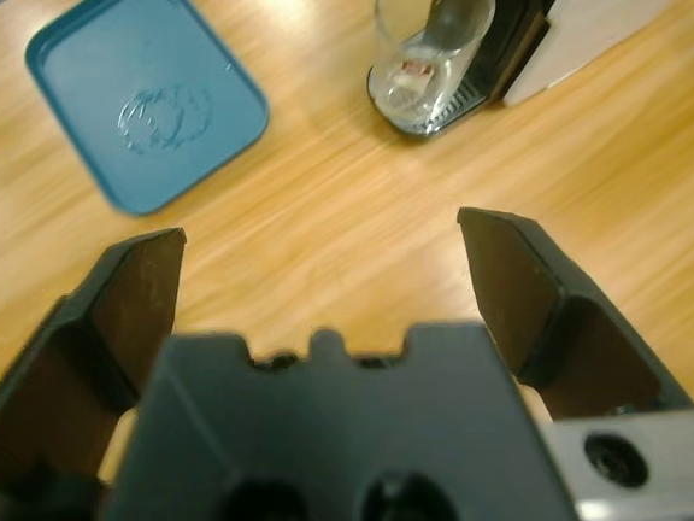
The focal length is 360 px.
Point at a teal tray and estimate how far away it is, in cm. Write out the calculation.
Pixel: (143, 87)
Opposite edges: (72, 139), (217, 38)
Apparent size = √((217 − 72)² + (139 − 38)²) = 177 px
True size ≈ 16.8 cm
Distance from the camera = focal length × true size ÷ apparent size = 360 × 16.8 ÷ 177 = 34.2 cm
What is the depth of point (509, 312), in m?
0.091
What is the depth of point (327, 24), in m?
0.342
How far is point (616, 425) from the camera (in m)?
0.048
